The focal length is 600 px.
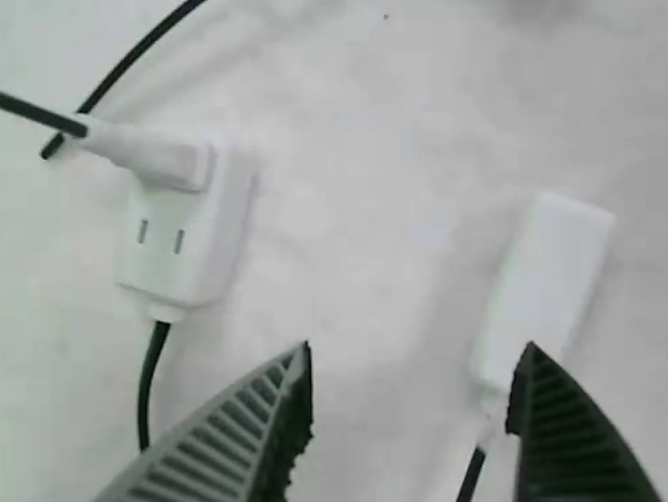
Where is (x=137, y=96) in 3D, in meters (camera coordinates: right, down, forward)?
(-0.063, -0.050, 0.197)

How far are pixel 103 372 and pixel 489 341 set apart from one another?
127 mm

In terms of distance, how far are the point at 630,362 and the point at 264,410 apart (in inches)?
4.22

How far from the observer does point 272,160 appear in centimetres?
18.6

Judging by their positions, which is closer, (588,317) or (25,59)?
(588,317)

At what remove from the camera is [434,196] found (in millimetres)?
173

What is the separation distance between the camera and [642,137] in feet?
0.52

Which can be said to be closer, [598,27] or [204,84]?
[598,27]

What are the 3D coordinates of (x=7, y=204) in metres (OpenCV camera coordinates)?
(-0.113, -0.016, 0.212)

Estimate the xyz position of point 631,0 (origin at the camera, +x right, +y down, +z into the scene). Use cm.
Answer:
(7.8, -6.6, 15.8)

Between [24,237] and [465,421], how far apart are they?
0.519 feet

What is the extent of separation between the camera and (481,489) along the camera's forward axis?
0.565ft

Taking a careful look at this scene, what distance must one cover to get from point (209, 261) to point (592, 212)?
11.1 cm

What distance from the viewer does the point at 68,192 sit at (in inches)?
8.07

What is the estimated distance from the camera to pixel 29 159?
0.685ft

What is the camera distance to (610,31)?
0.16m

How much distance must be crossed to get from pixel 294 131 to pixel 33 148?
9.3 centimetres

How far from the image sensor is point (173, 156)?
15.9 centimetres

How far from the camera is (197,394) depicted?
0.639 ft

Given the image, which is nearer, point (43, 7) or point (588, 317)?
point (588, 317)

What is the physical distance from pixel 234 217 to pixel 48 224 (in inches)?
2.77
